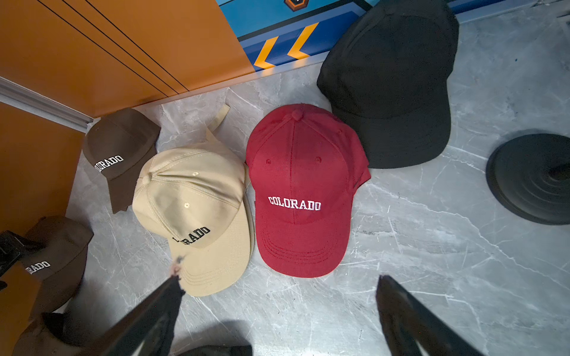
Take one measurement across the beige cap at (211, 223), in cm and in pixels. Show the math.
Actual size: about 23.4 cm
Edge pixels: (165, 151), (243, 273)
Size in pixels = sqrt((243 - 165)^2 + (273 - 151)^2) = 145 px
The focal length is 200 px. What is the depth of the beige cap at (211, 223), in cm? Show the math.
Depth = focal length * actual size / size in pixels = 200 * 23.4 / 145 = 32.3 cm
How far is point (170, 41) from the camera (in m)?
0.419
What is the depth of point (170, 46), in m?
0.426
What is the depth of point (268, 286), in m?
0.350
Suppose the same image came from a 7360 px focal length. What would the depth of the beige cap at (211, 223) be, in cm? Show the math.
Depth = focal length * actual size / size in pixels = 7360 * 23.4 / 145 = 1187.8 cm
